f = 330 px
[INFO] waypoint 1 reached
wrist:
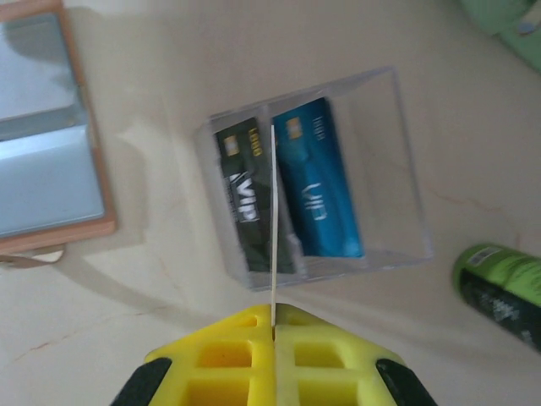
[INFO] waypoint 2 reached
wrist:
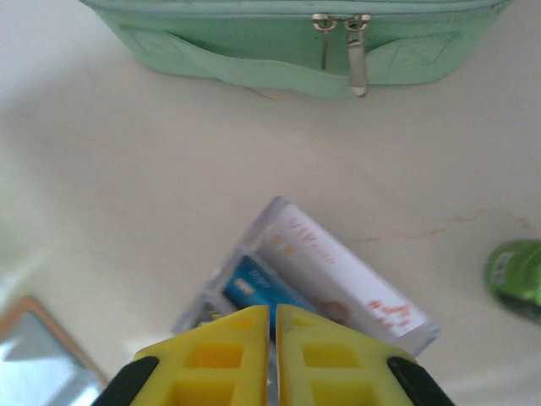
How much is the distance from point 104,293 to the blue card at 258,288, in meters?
0.133
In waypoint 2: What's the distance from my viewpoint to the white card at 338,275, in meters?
0.168
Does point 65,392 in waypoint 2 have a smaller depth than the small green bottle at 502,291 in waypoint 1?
No
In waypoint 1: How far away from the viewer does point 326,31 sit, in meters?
0.221
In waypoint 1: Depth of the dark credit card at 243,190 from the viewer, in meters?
0.203
